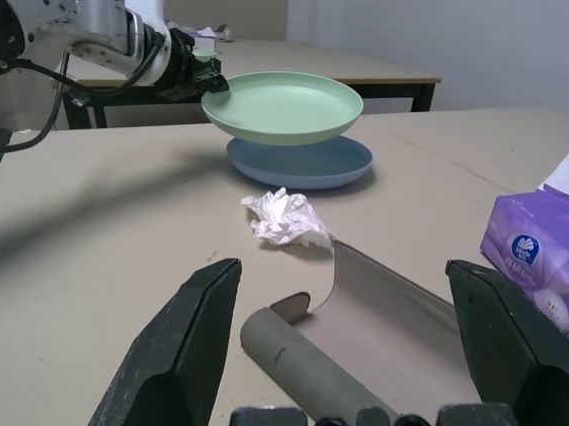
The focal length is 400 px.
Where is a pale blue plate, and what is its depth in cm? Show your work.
Location: (300, 161)
Edges: (232, 165), (372, 162)
Apparent span = sqrt((372 - 232)**2 + (165 - 162)**2) = 140 px
Real span ~ 18.0 cm
Distance from the camera = focal length * real span / apparent span = 400 * 18.0 / 140 = 51.4 cm
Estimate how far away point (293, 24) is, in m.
2.762
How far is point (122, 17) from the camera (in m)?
0.378
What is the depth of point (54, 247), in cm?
34.2
